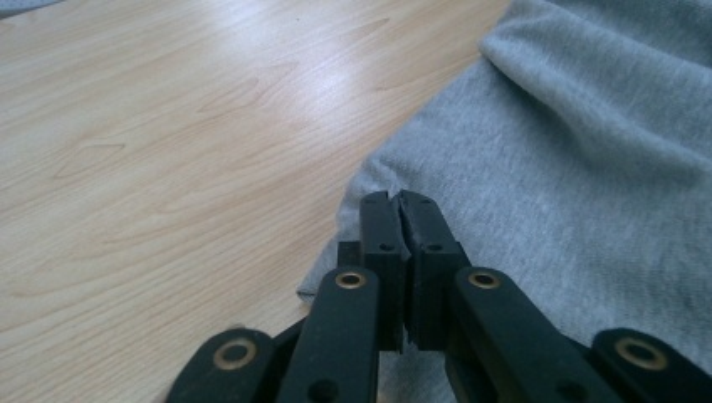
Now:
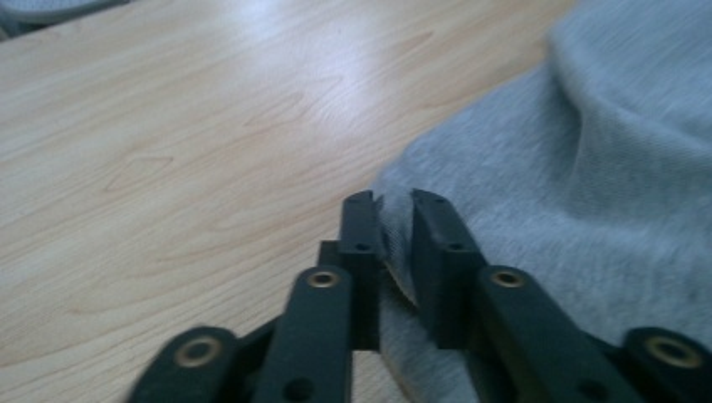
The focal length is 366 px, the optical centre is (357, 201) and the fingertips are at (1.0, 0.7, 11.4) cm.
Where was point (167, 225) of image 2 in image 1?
[115, 209]
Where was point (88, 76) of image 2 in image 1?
[41, 66]
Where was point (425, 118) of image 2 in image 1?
[377, 100]
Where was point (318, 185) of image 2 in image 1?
[267, 166]
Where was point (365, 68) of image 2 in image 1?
[320, 53]
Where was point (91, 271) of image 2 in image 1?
[36, 255]
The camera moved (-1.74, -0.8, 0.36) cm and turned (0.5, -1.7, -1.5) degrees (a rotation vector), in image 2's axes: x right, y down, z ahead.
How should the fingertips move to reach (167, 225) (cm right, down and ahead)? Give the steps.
Match in image 1: (115, 209)
Lens distortion: small
Corrected for the turn = (115, 209) rotated by (-0.5, 1.7, 1.5) degrees = (130, 206)
Parallax in x = 130 − 167 = -37 px
Pixels from centre = 130 − 357 = -227 px
Depth = (focal length × move right − pixels from centre × move ahead) / parallax = (366 × (-1.74) − (-227) × 0.36) / (-37) = (-636.84 − (-81.72)) / (-37) = -555.12 / (-37) = 15.0 cm
Right of the camera = (x − centre x) × depth / focal length = (167 − 357) × 15.0 / 366 = -7.8 cm
Down from the camera = (y − centre y) × depth / focal length = (225 − 201) × 15.0 / 366 = 1.0 cm
Offset = (right, down, depth) − fingertips = (-7.8, 1.0, 15.0) − (1.0, 0.7, 11.4) = (-8.8, 0.3, 3.6) cm
Would the fingertips close on that exact spot? no
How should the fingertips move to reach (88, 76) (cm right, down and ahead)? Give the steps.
Match in image 1: (41, 66)
Lens distortion: small
Corrected for the turn = (41, 66) rotated by (-0.5, 1.7, 1.5) degrees = (64, 65)
Parallax in x = 64 − 88 = -24 px
Pixels from centre = 64 − 357 = -293 px
Depth = (focal length × move right − pixels from centre × move ahead) / parallax = (366 × (-1.74) − (-293) × 0.36) / (-24) = (-636.84 − (-105.48)) / (-24) = -531.36 / (-24) = 22.1 cm
Right of the camera ≈ -16.4 cm
Down from the camera ≈ -7.7 cm
Offset = (right, down, depth) − fingertips = (-16.4, -7.7, 22.1) − (1.0, 0.7, 11.4) = (-17.4, -8.4, 10.7) cm
Would the fingertips close on that exact spot? no
